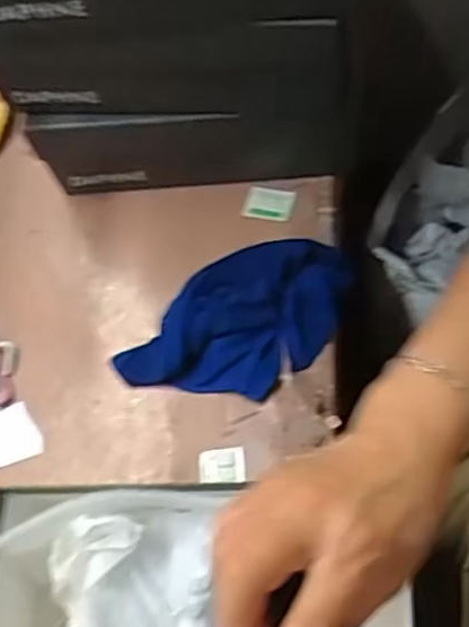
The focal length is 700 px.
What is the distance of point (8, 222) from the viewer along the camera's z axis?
2.435 ft

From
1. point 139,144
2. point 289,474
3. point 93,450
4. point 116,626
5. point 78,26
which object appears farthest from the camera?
point 139,144

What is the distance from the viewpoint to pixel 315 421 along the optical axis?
58.8cm

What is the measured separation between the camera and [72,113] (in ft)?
2.134

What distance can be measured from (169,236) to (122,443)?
8.41 inches

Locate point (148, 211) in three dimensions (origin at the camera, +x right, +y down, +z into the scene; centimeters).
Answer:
(-8.4, -9.9, 72.1)

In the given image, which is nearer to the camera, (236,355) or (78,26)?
(78,26)

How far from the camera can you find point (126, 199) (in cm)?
72.7

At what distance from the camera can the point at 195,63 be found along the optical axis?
0.584 meters

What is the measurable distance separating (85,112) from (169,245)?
0.138 m

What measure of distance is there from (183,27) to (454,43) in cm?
70.9

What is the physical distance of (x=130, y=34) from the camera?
0.558 meters

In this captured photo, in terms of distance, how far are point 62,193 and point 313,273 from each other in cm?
27.3

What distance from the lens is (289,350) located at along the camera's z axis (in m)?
0.613

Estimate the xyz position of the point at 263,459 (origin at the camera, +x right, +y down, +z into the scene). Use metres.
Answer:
(0.024, 0.124, 0.581)

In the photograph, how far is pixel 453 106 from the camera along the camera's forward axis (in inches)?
32.43

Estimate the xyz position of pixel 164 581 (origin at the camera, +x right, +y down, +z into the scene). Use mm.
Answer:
(-52, 198, 508)

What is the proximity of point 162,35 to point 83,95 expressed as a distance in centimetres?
10.8

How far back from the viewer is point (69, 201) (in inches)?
28.89

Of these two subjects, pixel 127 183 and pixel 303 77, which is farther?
pixel 127 183

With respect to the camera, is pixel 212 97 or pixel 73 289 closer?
pixel 212 97

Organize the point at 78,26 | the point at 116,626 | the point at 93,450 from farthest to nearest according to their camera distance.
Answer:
the point at 93,450, the point at 78,26, the point at 116,626

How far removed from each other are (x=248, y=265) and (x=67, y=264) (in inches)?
7.31
